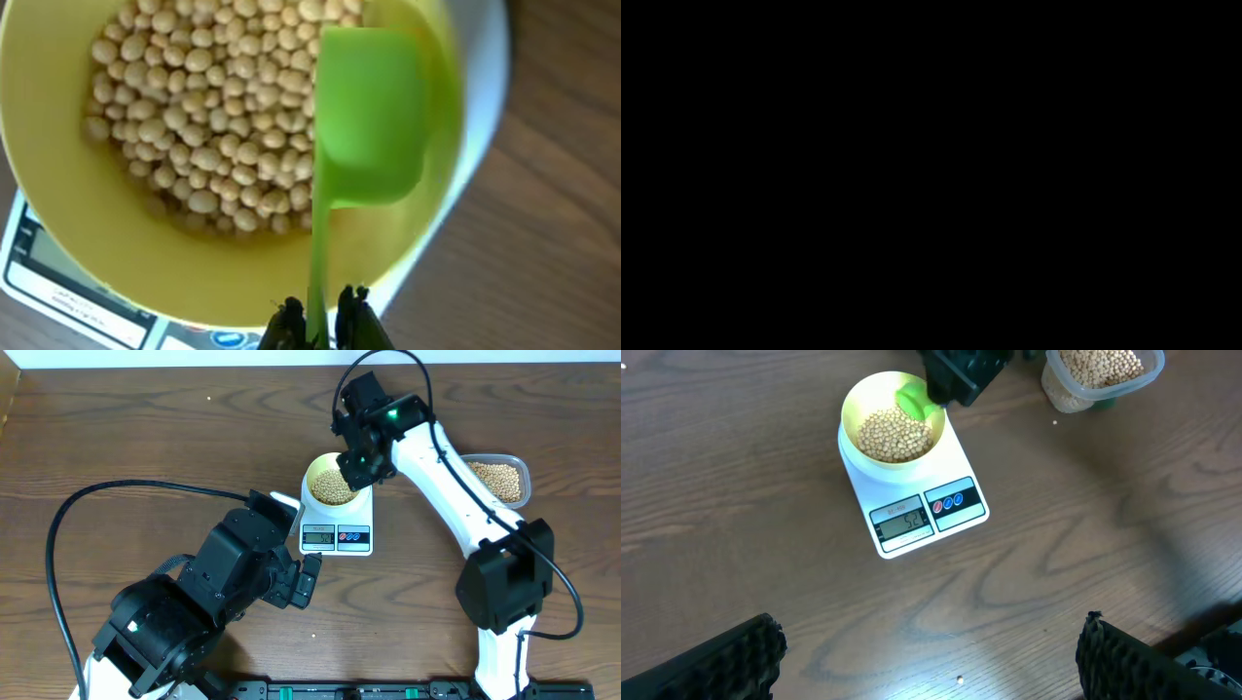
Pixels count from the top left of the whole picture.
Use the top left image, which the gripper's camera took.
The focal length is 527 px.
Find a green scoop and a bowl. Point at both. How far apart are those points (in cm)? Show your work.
Green scoop: at (369, 116), depth ≈ 11.2 cm
Bowl: at (39, 19), depth ≈ 13.5 cm
Difference in the image plane ≈ 8.7 cm
Depth difference = 13.5 - 11.2 = 2.3 cm
Total distance = √(difference in the image plane² + depth difference²) = √(8.7² + 2.3²) = 9.0 cm
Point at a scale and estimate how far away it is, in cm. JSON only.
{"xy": [482, 19], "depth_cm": 16.0}
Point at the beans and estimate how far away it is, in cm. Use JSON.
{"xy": [217, 101], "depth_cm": 16.2}
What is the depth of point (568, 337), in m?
0.223
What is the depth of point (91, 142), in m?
0.160
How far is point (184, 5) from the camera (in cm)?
15.9
